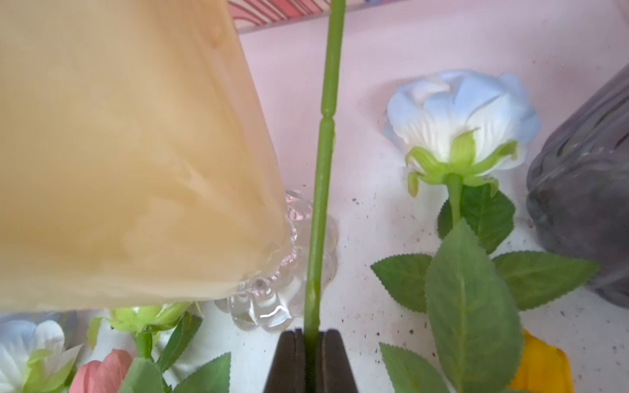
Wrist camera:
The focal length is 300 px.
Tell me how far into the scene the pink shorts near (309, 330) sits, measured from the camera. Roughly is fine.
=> pink shorts not visible
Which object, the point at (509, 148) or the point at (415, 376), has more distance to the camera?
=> the point at (509, 148)
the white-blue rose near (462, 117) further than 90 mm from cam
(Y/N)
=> Y
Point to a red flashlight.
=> can't see any red flashlight
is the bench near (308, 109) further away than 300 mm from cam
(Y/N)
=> no bench visible
